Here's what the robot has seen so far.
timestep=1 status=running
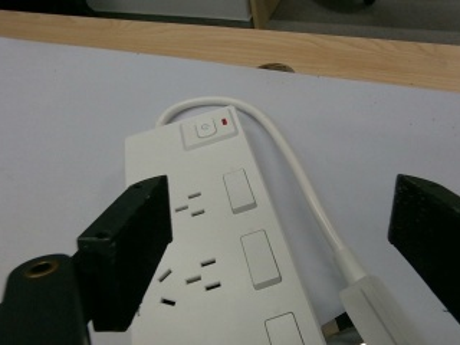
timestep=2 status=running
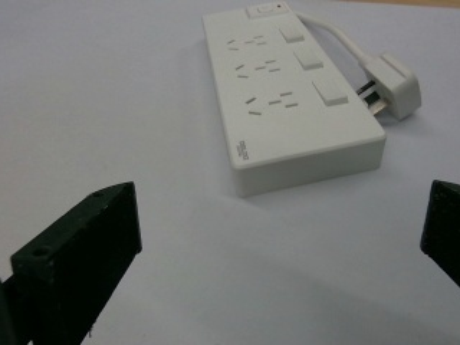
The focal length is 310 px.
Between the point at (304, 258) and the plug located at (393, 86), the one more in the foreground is the point at (304, 258).
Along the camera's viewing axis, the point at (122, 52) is 33.3 cm out.
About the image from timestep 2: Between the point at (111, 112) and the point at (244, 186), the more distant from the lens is the point at (111, 112).
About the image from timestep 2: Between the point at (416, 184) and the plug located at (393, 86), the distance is 6.0 cm.
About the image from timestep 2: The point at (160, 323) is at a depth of 14.0 cm.
